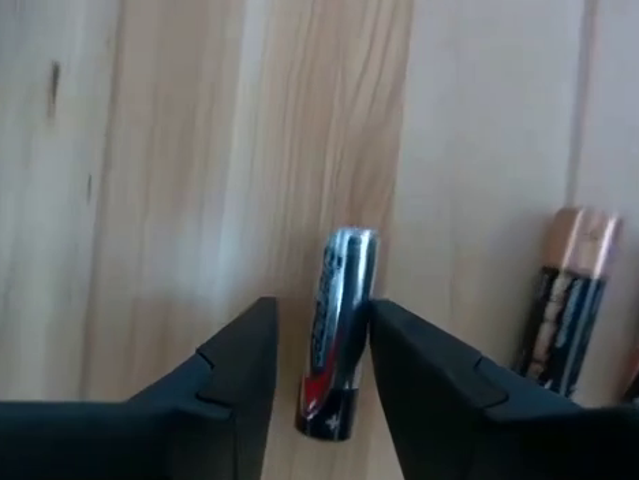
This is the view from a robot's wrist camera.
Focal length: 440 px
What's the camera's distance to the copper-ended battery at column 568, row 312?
Approximately 10.5 centimeters.
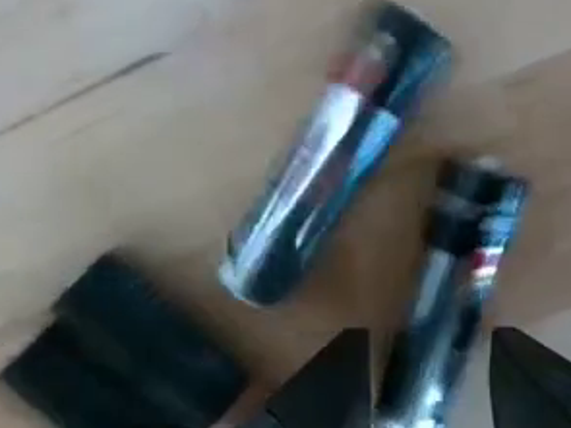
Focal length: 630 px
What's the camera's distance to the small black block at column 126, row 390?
Approximately 10.6 centimeters.
